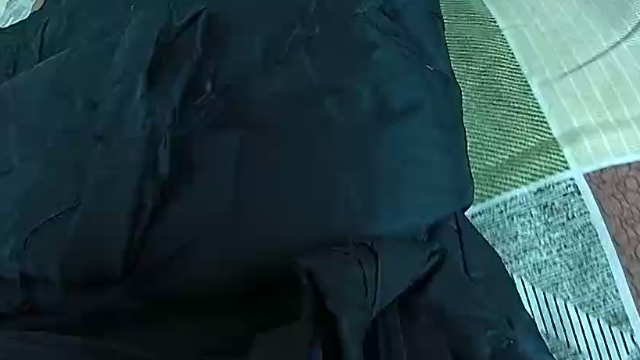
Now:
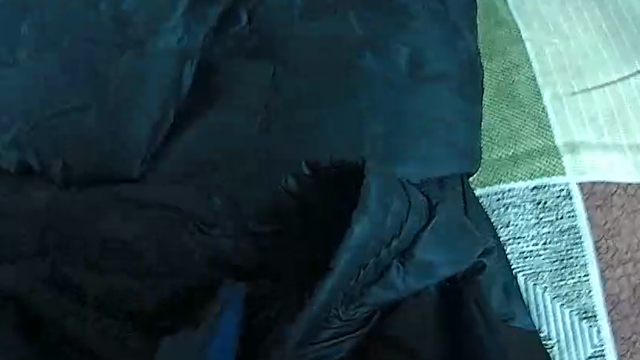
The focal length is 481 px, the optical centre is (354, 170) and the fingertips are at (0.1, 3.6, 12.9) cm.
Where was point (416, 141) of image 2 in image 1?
[393, 189]
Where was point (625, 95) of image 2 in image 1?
[620, 63]
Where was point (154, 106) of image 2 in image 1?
[129, 198]
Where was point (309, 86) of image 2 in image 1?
[277, 147]
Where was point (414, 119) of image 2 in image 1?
[387, 165]
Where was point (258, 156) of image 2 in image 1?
[235, 232]
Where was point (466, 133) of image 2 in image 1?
[447, 166]
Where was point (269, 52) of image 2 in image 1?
[235, 118]
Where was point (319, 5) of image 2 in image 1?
[277, 55]
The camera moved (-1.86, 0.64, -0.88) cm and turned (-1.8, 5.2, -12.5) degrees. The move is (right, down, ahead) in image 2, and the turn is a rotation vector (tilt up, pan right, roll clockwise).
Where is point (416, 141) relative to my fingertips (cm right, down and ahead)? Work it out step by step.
In image 1: (393, 189)
Lens distortion: small
With the camera's turn undone = (393, 189) rotated by (1.8, -5.2, 12.5) degrees = (346, 177)
Shift in x = 346 - 416 = -70 px
Pixels from centre = 346 - 354 = -8 px
Depth = (focal length · move right - pixels from centre · move ahead) / shift = (481 · (-1.86) - (-8) · (-0.88)) / (-70) = (-894.66 - 7.04) / (-70) = -901.7 / (-70) = 12.9 cm
Right of the camera = (x - centre x) · depth / focal length = (416 - 354) · 12.9 / 481 = 1.7 cm
Down from the camera = (y - centre y) · depth / focal length = (141 - 170) · 12.9 / 481 = -0.8 cm
Offset = (right, down, depth) - fingertips = (1.7, -0.8, 12.9) - (0.1, 3.6, 12.9) = (1.6, -4.4, 0.0) cm
Would closing now pinch that exact spot? no
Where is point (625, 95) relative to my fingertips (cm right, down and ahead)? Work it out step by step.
In image 1: (620, 63)
Lens distortion: significant, but it mostly cancels in the depth
With the camera's turn undone = (620, 63) rotated by (1.8, -5.2, 12.5) degrees = (585, 106)
Shift in x = 585 - 625 = -40 px
Pixels from centre = 585 - 354 = 231 px
Depth = (focal length · move right - pixels from centre · move ahead) / shift = (481 · (-1.86) - 231 · (-0.88)) / (-40) = (-894.66 - (-203.28)) / (-40) = -691.38 / (-40) = 17.3 cm
Right of the camera ≈ 11.1 cm
Down from the camera ≈ -3.1 cm
Offset = (right, down, depth) - fingertips = (11.1, -3.1, 17.3) - (0.1, 3.6, 12.9) = (11.0, -6.7, 4.4) cm
Would closing now pinch that exact spot? no
